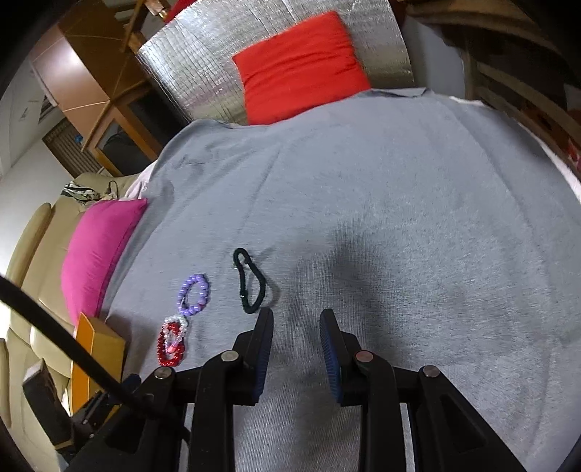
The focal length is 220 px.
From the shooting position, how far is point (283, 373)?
0.163 metres

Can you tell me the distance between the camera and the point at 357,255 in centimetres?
19.5

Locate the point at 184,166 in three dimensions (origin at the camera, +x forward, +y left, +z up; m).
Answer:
(0.498, 0.286, 0.232)

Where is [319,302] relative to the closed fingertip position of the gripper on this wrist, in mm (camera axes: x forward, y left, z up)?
(56, -20, -3)

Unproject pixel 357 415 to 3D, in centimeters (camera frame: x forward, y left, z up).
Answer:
(12.4, -4.5, -11.3)

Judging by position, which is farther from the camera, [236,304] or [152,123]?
[152,123]

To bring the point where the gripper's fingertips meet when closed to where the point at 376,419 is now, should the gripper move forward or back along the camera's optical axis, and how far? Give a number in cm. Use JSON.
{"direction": "back", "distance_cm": 8.1}

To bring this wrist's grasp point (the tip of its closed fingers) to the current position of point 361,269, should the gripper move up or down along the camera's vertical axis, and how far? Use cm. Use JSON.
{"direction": "up", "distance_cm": 2.4}

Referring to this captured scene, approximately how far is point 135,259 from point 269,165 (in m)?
0.374

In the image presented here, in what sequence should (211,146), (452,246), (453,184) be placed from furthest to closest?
(211,146) > (453,184) > (452,246)

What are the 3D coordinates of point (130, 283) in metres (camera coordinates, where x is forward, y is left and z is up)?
(0.383, 0.349, -0.058)

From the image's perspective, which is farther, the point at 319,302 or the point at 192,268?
the point at 192,268

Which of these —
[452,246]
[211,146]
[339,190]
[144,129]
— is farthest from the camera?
[144,129]

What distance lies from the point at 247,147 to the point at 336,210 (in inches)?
13.00

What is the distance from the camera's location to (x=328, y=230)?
8.81 inches

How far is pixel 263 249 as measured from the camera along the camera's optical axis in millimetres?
248

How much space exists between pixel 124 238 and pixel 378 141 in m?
0.583

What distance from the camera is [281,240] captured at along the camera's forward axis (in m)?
0.243

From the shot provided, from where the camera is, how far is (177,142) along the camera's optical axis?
542mm

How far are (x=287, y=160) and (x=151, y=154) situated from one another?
82.4 cm

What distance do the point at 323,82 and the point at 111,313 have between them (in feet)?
2.633

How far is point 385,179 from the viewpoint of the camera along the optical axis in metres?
0.231

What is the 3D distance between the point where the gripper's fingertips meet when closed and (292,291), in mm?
73

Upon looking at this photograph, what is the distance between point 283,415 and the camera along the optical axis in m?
0.143

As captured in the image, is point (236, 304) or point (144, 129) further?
point (144, 129)

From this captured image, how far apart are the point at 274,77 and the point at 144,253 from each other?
63.2cm

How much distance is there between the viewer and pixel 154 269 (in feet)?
1.165
